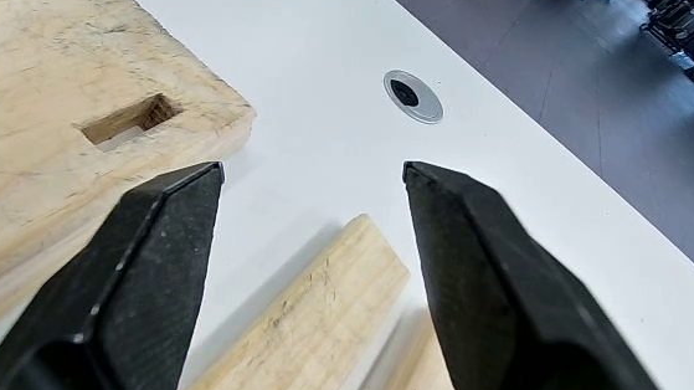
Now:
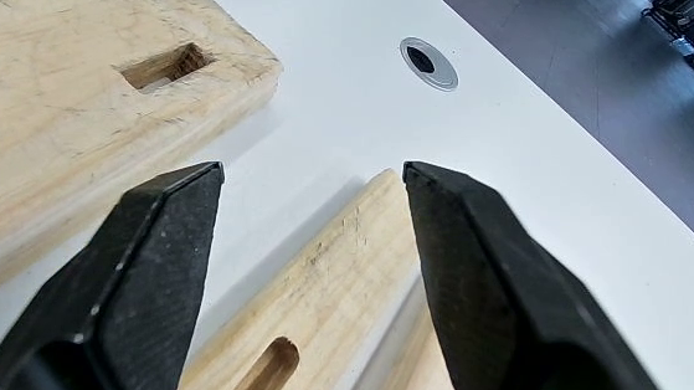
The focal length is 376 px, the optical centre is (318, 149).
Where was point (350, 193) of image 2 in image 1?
[326, 238]
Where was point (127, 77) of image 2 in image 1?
[88, 134]
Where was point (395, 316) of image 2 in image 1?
[368, 372]
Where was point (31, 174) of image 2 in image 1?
out of view
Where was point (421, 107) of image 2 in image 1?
[404, 142]
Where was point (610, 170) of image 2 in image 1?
[602, 199]
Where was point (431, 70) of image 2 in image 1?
[415, 103]
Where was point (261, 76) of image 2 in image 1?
[231, 124]
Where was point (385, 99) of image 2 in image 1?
[366, 136]
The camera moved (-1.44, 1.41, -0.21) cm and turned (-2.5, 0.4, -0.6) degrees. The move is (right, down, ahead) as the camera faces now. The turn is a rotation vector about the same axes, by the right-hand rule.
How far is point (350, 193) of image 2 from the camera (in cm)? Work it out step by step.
Same point in image 1: (326, 238)
Lens distortion: small
Without the rotation = (326, 238) rotated by (2.5, -0.4, 0.6) degrees = (322, 221)
Disparity in x = 322 − 350 = -28 px
Pixels from centre = 322 − 318 = 4 px
Depth = (focal length × move right − pixels from centre × move ahead) ÷ disparity = (376 × (-1.44) − 4 × (-0.21)) ÷ (-28) = (-541.44 − (-0.84)) ÷ (-28) = -540.6 ÷ (-28) = 19.3 cm
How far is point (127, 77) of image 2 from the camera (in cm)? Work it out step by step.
Same point in image 1: (88, 134)
Lens distortion: small
Without the rotation = (88, 134) rotated by (2.5, -0.4, 0.6) degrees = (84, 115)
Disparity in x = 84 − 127 = -43 px
Pixels from centre = 84 − 318 = -234 px
Depth = (focal length × move right − pixels from centre × move ahead) ÷ disparity = (376 × (-1.44) − (-234) × (-0.21)) ÷ (-43) = (-541.44 − 49.14) ÷ (-43) = -590.58 ÷ (-43) = 13.7 cm
